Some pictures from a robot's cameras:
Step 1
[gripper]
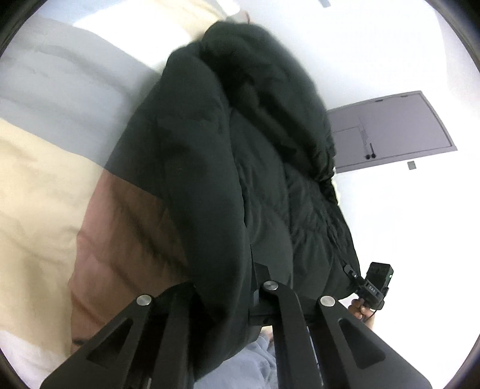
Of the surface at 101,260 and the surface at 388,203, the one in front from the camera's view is the surface at 101,260.
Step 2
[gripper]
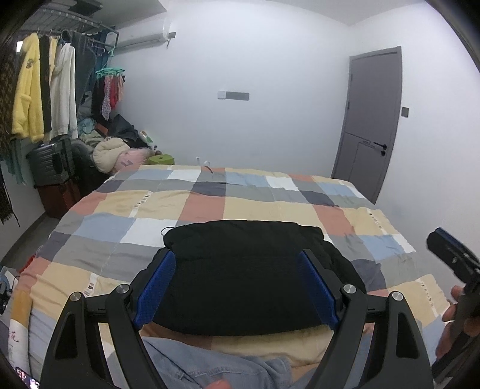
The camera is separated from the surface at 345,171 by 189.3 centimeters.
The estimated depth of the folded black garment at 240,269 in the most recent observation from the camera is 34.8 centimeters.
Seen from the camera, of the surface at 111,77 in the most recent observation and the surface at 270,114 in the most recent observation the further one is the surface at 270,114 in the most recent observation.
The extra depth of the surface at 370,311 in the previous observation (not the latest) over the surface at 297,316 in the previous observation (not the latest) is 24.6 centimeters.
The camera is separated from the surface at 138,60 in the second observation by 143.9 centimeters.
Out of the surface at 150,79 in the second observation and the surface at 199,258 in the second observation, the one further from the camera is the surface at 150,79 in the second observation.
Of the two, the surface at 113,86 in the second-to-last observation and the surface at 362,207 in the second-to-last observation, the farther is the surface at 362,207 in the second-to-last observation.
